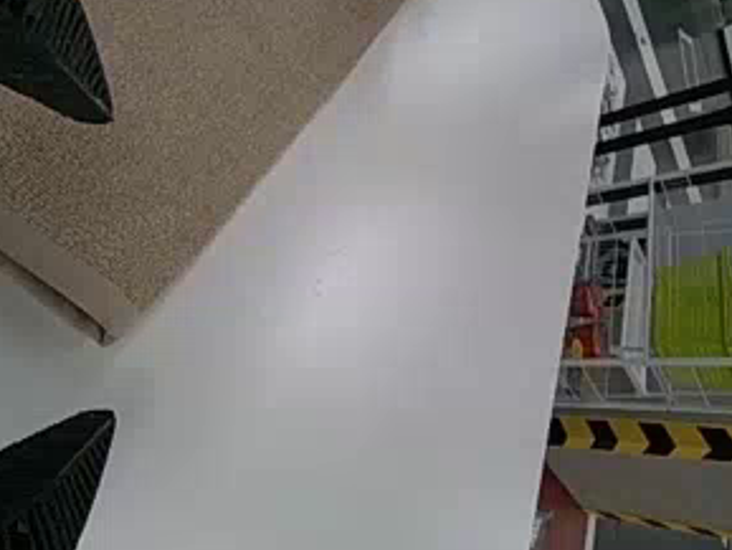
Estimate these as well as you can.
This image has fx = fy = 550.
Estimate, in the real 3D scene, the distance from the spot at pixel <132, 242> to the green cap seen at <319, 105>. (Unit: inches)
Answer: I don't see the green cap anywhere in the frame.
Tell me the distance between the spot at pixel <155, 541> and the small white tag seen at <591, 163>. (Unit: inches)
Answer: No small white tag in view, so I can't say.
Can you see the towel?
Answer: yes
What's the distance to the spot at pixel <606, 439> from the camera position? (Unit: inches)
Answer: about 85.3 inches
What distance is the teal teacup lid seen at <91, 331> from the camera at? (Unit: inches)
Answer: I'd need a view that shows the teal teacup lid, and this one doesn't.
Estimate the camera's range to the spot at pixel <54, 371>. (Unit: inches)
Answer: about 8.5 inches
